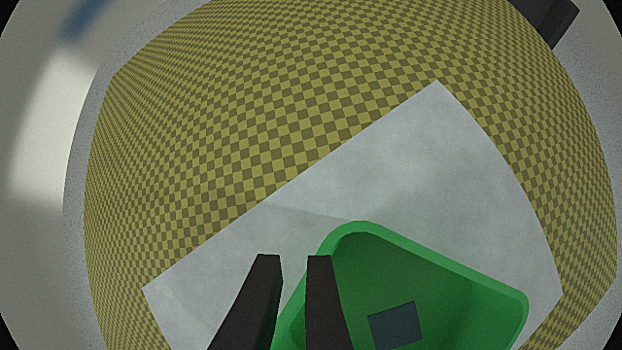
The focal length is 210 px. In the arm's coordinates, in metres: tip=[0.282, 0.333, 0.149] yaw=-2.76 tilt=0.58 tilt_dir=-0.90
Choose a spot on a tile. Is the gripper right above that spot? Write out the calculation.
Tile: pixel (396, 327)
Where the gripper would land: (329, 245)
Error right in the picture ≈ 0.065 m
Error up in the picture ≈ -0.087 m
Picture right, in the arm's axes = (cos(yaw), sin(yaw)) = (cos(-2.76), sin(-2.76)) = (-0.928, -0.372)
Picture up, in the arm's axes = (-sin(yaw), cos(yaw)) = (0.372, -0.928)
Move = error right × picture right + error up × picture up = 0.065 × (-0.928, -0.372) + (-0.087) × (0.372, -0.928) = (-0.093, 0.057) m
New position = tip + move = (0.282, 0.333) + (-0.093, 0.057) = (0.189, 0.390) m
Length of the move = √((-0.093)² + 0.057²) = 0.109 m
Lined up (within 0.02 m)? 0.109 ≥ 0.02, so no
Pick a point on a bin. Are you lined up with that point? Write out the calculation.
Bin: pixel (403, 281)
Where the gripper would land: (329, 245)
Error right in the picture ≈ 0.071 m
Error up in the picture ≈ -0.038 m
Picture right, in the arm's axes = (cos(yaw), sin(yaw)) = (cos(-2.76), sin(-2.76)) = (-0.928, -0.372)
Picture up, in the arm's axes = (-sin(yaw), cos(yaw)) = (0.372, -0.928)
Move = error right × picture right + error up × picture up = 0.071 × (-0.928, -0.372) + (-0.038) × (0.372, -0.928) = (-0.080, 0.009) m
New position = tip + move = (0.282, 0.333) + (-0.080, 0.009) = (0.202, 0.342) m
Length of the move = √((-0.080)² + 0.009²) = 0.081 m
Lined up (within 0.02 m)? 0.081 ≥ 0.02, so no
